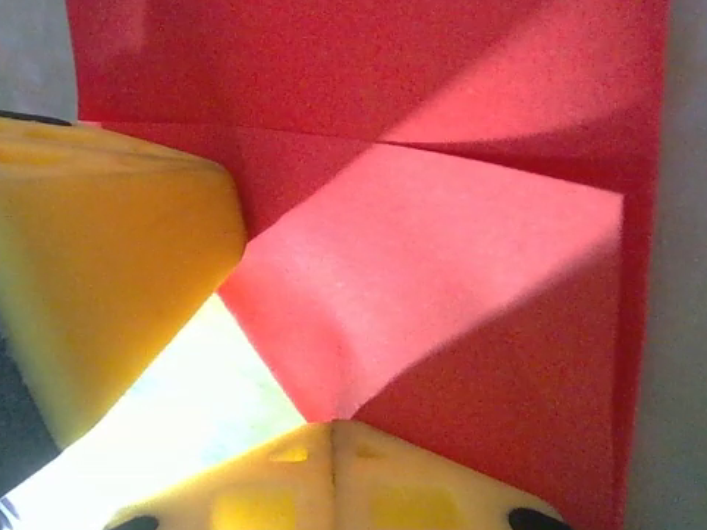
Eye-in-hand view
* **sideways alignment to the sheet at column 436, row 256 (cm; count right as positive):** +1.2
